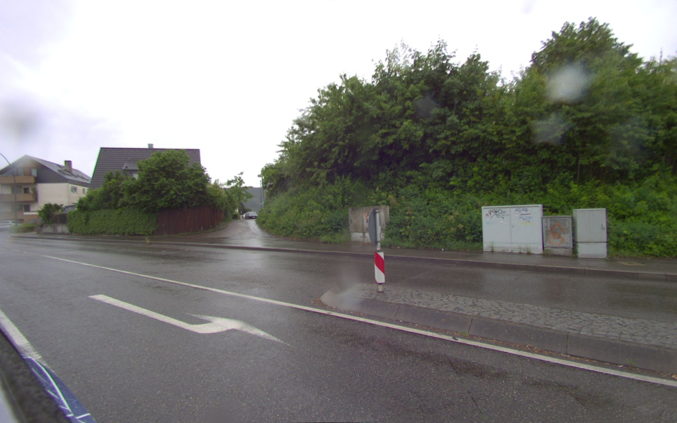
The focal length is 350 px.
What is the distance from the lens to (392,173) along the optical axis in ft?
56.7

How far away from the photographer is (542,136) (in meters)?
13.9

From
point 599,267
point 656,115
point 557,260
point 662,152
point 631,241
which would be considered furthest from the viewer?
point 662,152

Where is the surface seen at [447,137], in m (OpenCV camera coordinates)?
(4.97, -3.10, 15.34)

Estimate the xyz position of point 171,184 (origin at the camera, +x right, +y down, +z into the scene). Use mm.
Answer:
(-10193, -1590, 22120)

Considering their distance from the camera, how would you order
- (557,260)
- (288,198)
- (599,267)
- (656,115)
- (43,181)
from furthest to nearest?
(43,181), (288,198), (656,115), (557,260), (599,267)

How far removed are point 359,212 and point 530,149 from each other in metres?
7.64

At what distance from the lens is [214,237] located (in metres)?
21.5

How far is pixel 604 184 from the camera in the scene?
14.1 meters

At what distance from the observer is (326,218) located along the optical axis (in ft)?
54.5

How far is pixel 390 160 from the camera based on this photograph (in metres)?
17.6

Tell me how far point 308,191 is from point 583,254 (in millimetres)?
13838

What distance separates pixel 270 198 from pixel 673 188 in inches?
1098

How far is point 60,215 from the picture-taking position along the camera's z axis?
107 feet

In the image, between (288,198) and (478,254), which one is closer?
(478,254)

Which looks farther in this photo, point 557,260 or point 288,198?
point 288,198

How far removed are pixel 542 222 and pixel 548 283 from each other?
1.87 meters

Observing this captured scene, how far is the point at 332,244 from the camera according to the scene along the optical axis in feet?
52.2

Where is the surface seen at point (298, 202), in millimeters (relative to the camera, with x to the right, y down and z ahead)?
(-2135, -503, 21851)

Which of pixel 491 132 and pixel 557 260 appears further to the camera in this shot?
pixel 491 132

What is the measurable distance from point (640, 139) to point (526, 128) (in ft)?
13.6

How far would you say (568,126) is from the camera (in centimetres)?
1293

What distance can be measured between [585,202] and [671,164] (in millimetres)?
4122
